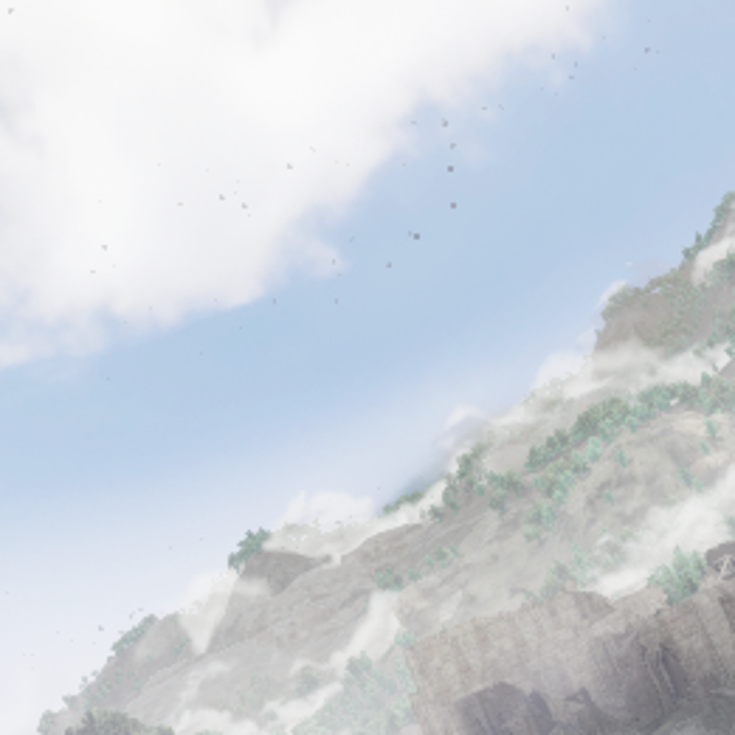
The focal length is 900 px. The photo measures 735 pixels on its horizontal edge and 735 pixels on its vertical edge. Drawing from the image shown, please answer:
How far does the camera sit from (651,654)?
57314mm

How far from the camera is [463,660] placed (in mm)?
74880

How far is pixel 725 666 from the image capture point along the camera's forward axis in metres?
57.4

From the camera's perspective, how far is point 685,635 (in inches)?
2296

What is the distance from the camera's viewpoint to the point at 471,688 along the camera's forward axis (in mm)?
73924

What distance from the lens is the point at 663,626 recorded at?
5835cm

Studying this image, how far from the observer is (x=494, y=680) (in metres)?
74.1

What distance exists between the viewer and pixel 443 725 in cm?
7485
